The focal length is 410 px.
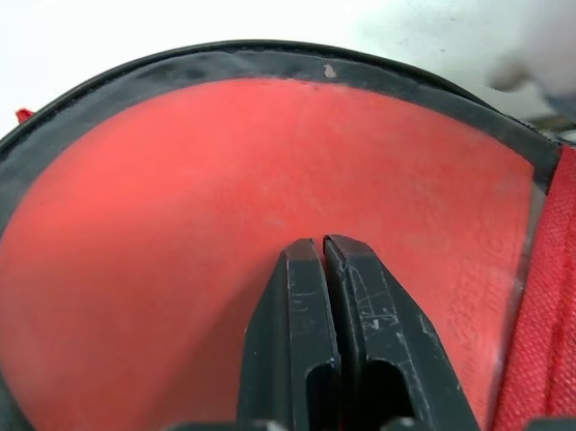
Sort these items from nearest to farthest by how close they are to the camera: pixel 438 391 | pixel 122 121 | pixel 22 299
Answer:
pixel 438 391 < pixel 22 299 < pixel 122 121

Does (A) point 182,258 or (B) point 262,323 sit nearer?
(B) point 262,323

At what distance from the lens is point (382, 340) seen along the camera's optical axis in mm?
64

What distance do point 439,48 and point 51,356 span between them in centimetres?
21.2

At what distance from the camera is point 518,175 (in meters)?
0.130

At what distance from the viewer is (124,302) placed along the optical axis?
0.333 feet

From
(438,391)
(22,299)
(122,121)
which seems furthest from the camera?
(122,121)

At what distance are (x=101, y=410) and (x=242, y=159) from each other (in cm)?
7.8

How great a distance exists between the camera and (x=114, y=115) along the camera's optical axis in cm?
13.7

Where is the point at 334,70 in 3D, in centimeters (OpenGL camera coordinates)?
(1.8, 5.7, -15.9)

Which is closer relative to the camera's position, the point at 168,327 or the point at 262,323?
the point at 262,323

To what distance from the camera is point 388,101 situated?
0.151 m

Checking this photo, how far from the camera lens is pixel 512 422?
0.285 feet

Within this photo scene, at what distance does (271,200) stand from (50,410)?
74mm

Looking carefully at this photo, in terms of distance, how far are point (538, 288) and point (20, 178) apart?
0.488 feet

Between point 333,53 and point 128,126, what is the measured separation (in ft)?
0.278

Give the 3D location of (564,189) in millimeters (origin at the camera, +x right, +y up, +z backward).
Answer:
(85, 8, -125)

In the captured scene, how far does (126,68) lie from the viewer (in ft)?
0.486

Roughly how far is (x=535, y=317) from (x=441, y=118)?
0.246 ft

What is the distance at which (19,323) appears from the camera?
0.314 ft

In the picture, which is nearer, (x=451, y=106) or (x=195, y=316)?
(x=195, y=316)

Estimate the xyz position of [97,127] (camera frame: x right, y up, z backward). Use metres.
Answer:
(-0.064, 0.029, -0.134)

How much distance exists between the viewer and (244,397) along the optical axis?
58 millimetres
